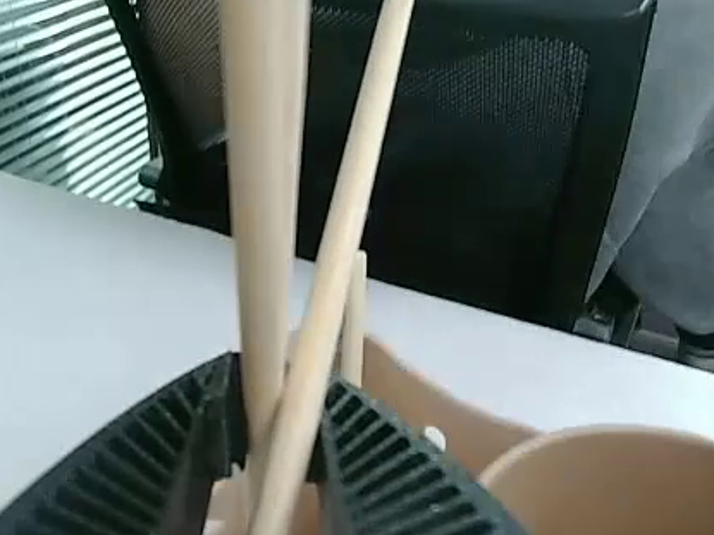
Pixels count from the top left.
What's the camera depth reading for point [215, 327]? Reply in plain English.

It's 485 mm away.

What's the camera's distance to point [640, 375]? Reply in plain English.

Point [640, 375] sits about 472 mm away.

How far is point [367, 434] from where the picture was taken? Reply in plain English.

110 mm from the camera.

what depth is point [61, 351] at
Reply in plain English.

About 455 mm.

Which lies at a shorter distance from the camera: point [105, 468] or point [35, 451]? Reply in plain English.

Point [105, 468] is closer.

